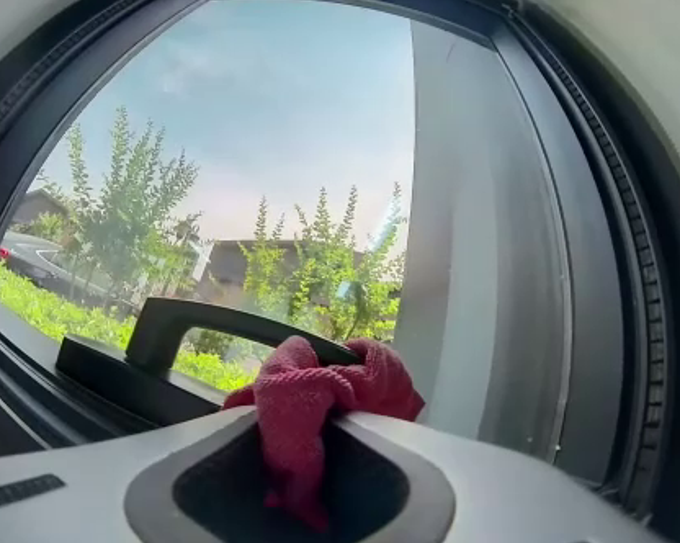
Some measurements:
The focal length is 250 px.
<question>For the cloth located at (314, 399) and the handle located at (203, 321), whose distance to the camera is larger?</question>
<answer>the handle</answer>
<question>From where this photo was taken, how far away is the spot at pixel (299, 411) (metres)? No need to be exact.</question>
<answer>0.08 metres</answer>
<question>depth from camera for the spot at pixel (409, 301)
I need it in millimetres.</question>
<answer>955 millimetres</answer>
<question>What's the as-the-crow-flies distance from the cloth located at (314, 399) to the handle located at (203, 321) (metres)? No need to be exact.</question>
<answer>0.07 metres</answer>
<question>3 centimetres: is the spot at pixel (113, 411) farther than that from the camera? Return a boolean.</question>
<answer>true</answer>
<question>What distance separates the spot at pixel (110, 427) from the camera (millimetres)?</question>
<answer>64 millimetres</answer>
